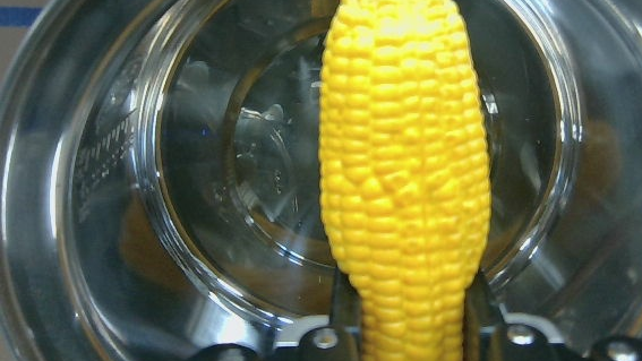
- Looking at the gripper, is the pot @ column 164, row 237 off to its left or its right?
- left
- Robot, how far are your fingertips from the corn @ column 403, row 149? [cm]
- about 6 cm
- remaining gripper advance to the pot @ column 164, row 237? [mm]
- about 77 mm
